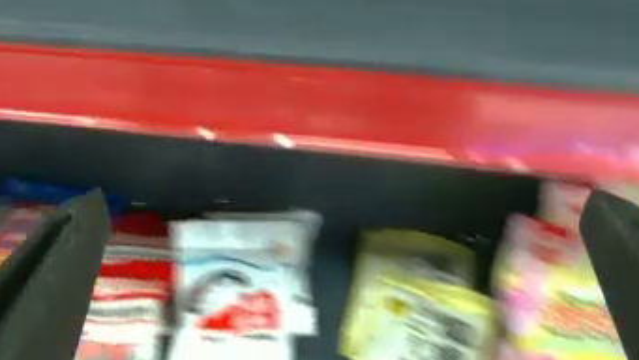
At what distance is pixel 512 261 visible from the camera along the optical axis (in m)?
0.553

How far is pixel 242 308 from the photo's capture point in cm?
64.8

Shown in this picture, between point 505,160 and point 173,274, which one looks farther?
point 173,274

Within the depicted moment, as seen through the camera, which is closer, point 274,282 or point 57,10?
point 57,10

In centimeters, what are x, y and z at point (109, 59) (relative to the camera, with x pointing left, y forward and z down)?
(10.2, 30.4, -5.8)

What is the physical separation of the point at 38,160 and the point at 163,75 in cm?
57.2

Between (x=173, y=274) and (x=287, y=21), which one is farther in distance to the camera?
(x=173, y=274)

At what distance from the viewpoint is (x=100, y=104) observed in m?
0.311

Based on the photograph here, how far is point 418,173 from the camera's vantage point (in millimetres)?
714

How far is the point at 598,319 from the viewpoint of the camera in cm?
54.1

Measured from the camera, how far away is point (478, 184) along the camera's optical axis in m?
0.710

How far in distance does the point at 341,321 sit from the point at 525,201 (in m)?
0.250

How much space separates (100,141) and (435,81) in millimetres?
569

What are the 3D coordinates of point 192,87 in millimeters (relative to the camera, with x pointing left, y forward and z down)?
(62, 301, -44)

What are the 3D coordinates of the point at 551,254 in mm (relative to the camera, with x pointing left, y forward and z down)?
(-201, 540, 65)

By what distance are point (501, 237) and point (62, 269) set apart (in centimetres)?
71.0

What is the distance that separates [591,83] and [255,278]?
45.7cm

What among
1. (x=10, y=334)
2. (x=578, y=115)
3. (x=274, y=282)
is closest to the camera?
(x=10, y=334)

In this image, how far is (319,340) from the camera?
663 millimetres

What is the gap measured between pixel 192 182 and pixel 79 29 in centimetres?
46.8

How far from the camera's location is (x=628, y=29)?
32.9 centimetres

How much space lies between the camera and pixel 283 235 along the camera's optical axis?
0.711m

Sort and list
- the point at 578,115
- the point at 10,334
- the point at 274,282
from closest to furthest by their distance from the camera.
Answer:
the point at 10,334 < the point at 578,115 < the point at 274,282
